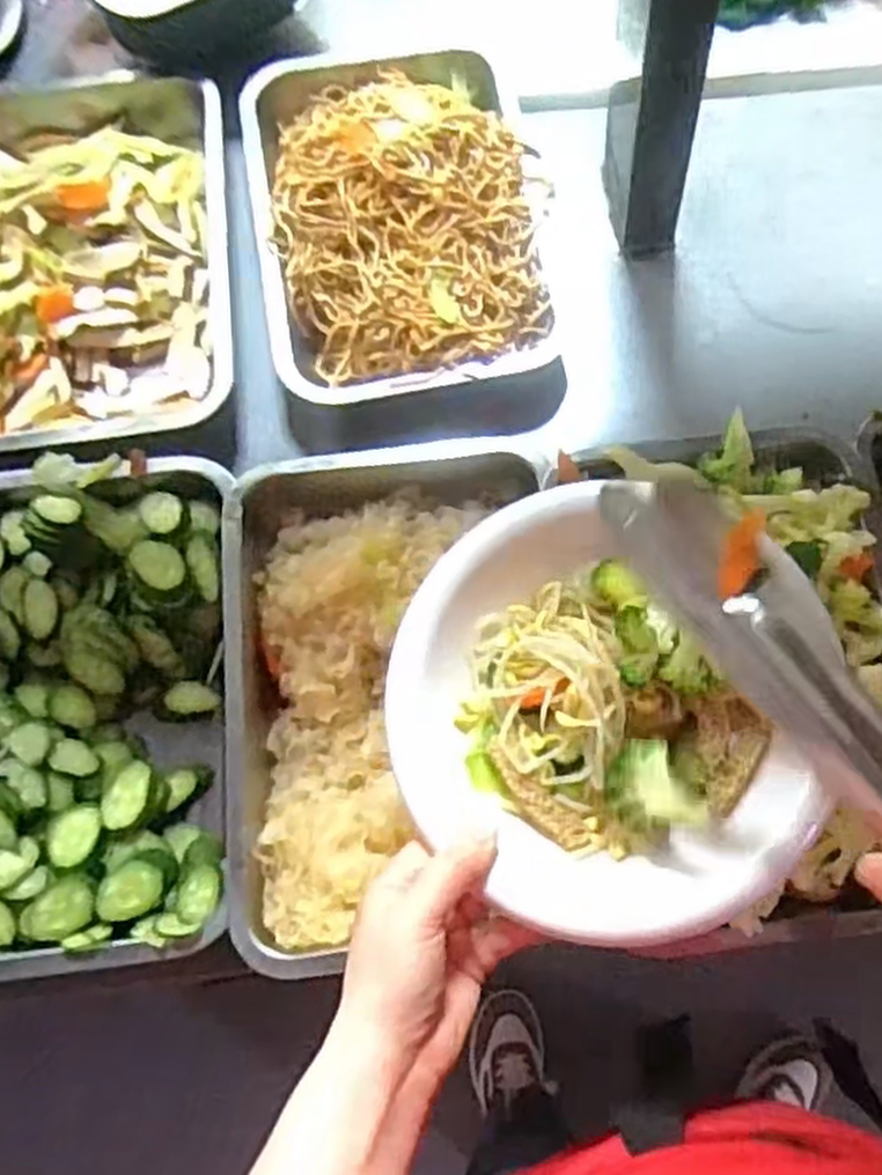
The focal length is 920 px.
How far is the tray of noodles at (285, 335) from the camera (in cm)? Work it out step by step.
Edges: (371, 56), (422, 432)
Physical span: about 26.9 cm
Span in the image = sqrt((422 - 371)^2 + (432 - 56)^2) = 379 px
Distance = focal length * physical span / span in the image = 920 * 26.9 / 379 = 65.3 cm
